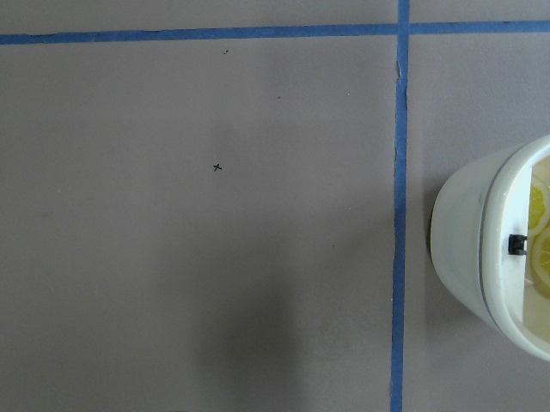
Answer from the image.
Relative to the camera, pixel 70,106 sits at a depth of 38.3 cm.
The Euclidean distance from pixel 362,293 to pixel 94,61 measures 33.5 cm.
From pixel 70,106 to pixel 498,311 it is 39.3 cm.
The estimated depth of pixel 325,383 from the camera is 36.4 cm.
